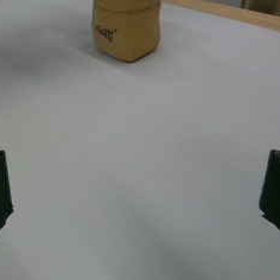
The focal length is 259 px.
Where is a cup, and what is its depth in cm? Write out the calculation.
Position in the image: (126, 28)
Endpoints: (93, 31), (159, 31)
Size in the image = 159 − 93 = 66 px
True size ≈ 7.7 cm
Distance from the camera = focal length × true size ÷ size in the image = 259 × 7.7 ÷ 66 = 30.2 cm
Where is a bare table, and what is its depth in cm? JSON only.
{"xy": [127, 178], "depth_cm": 18.9}
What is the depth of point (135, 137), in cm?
21.8
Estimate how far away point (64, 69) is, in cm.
30.8
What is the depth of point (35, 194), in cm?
18.8
